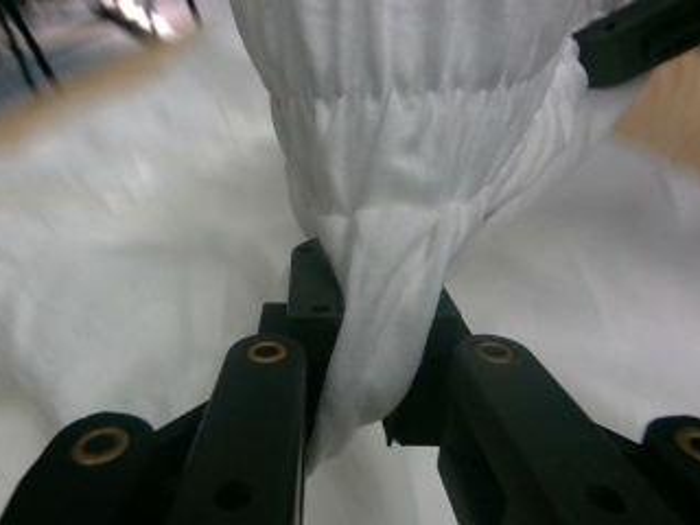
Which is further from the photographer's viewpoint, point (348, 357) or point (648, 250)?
point (648, 250)

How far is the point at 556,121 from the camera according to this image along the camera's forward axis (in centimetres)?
14.6

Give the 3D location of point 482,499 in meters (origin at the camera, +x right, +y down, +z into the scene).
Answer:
(0.018, 0.033, 0.067)

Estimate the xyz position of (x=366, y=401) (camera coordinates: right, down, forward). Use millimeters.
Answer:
(3, 24, 83)

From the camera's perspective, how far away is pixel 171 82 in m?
0.374

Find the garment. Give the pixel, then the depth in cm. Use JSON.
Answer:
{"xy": [392, 239], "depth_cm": 8.8}

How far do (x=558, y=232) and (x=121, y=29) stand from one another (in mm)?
1770

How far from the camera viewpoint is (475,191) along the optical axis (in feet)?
0.311

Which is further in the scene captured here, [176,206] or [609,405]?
[176,206]

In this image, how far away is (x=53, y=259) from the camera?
0.264 metres

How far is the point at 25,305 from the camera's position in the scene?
245 mm

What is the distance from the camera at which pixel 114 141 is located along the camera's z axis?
33.0 centimetres

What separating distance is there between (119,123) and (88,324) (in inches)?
6.92

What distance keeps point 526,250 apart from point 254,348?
228 millimetres

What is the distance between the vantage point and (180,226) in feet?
0.922

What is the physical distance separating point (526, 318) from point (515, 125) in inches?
6.80

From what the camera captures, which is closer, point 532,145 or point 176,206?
point 532,145

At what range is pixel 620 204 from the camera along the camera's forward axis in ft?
0.950
